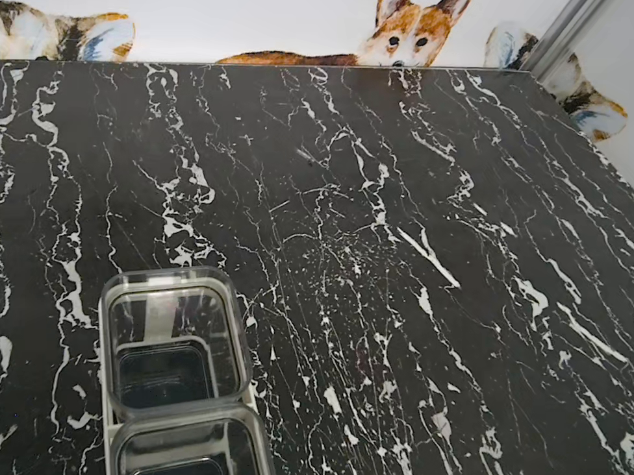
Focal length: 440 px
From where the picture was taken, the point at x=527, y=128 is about 0.694 m away.
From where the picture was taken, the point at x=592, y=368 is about 0.467 m away.
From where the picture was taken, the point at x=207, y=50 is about 0.581 m away.
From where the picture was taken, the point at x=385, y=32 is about 0.679 m away.
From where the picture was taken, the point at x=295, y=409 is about 0.334 m away.
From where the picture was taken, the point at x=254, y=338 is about 0.356 m away.
